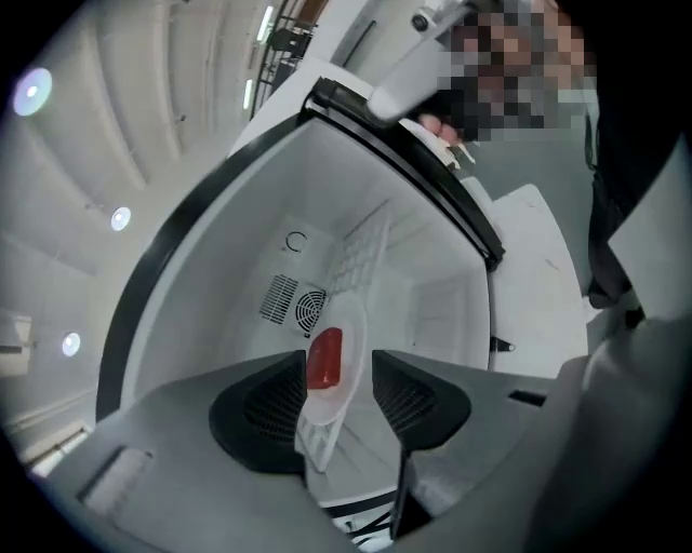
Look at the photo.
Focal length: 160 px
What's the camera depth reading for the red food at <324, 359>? The scene depth at the red food at <324, 359> is 0.155 m.
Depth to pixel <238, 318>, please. Pixel <238, 318> sits 0.237 m from the camera.
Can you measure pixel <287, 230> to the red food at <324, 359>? Pixel <287, 230> and the red food at <324, 359> sit about 0.261 m from each other.
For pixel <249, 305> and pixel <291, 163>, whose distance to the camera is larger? Of the two, pixel <249, 305> and pixel <291, 163>, the farther is pixel <249, 305>.
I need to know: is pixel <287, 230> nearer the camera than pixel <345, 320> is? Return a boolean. false
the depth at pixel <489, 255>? From the look of it, pixel <489, 255> is 0.302 m from the camera.
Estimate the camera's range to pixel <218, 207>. Pixel <218, 207> lies at roughly 0.089 m from the camera.
